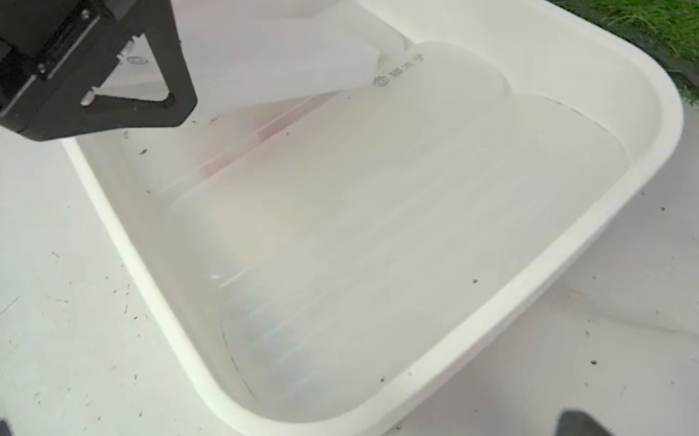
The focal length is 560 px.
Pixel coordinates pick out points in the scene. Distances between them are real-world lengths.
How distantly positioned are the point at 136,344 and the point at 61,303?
2.38 inches

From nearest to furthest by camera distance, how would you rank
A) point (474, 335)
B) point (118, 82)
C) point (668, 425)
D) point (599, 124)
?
1. point (118, 82)
2. point (474, 335)
3. point (668, 425)
4. point (599, 124)

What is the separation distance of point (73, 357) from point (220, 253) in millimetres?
99

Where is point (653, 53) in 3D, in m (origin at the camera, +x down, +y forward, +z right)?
(-0.096, 0.354, 0.181)

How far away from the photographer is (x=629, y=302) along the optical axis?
293 millimetres

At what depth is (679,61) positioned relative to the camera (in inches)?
13.80

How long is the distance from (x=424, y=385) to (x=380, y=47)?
0.23m

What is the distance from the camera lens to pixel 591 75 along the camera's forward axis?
0.30 m

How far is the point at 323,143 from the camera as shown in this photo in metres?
0.34

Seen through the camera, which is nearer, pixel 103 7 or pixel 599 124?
pixel 103 7

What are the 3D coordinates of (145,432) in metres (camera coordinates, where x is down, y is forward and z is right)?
(0.097, 0.280, -0.103)

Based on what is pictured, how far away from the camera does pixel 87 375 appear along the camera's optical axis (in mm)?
299

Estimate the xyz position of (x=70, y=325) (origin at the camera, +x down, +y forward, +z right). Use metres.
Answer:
(0.058, 0.315, -0.163)

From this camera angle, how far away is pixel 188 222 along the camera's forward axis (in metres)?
0.32

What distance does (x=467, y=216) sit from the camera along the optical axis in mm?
308

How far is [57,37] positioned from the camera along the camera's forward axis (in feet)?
0.52

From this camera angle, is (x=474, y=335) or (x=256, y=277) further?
(x=256, y=277)

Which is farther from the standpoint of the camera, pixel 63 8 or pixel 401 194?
pixel 401 194

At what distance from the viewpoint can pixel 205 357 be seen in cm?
22.7

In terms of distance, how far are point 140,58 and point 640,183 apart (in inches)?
7.96

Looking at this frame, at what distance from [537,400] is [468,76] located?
0.568 ft

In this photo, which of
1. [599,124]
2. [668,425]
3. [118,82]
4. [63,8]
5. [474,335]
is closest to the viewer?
[63,8]

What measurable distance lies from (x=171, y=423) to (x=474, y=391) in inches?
5.76
